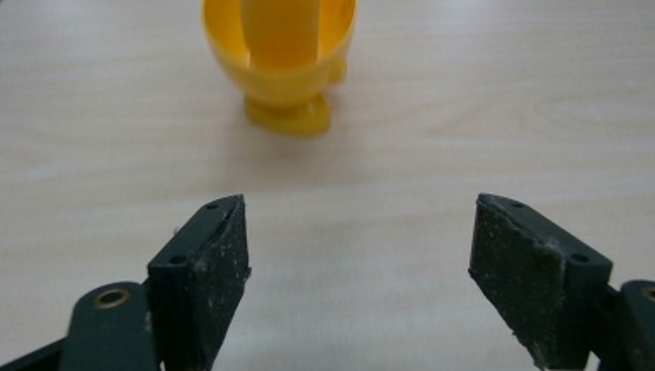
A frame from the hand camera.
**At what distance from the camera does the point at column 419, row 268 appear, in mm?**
163mm

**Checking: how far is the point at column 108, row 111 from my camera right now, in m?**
0.210m

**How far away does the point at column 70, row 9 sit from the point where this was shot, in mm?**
274mm

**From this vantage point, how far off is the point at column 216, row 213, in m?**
0.088m

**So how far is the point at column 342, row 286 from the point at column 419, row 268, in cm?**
3.6cm

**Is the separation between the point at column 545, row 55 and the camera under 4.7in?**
No

